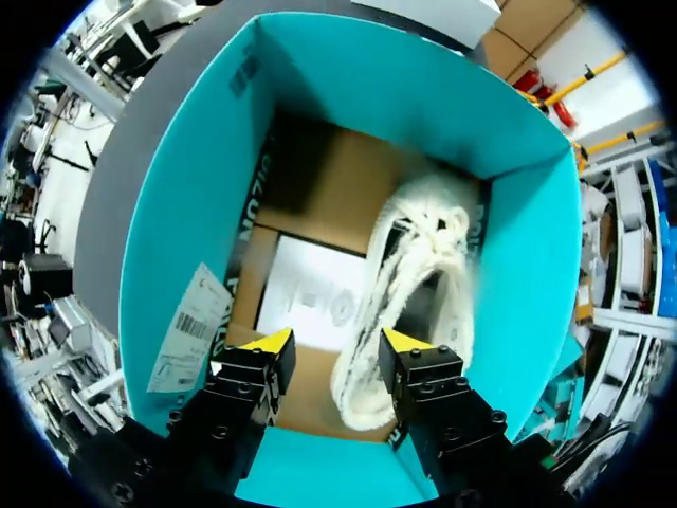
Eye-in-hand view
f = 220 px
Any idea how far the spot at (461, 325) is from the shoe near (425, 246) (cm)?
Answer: 6.8 centimetres.
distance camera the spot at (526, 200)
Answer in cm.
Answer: 16.2 centimetres.
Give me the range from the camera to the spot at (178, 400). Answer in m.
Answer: 0.123 metres.
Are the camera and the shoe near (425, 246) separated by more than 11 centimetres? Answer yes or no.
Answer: Yes.
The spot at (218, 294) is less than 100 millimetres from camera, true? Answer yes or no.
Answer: No.
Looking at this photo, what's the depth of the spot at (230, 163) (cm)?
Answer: 14.7 centimetres.
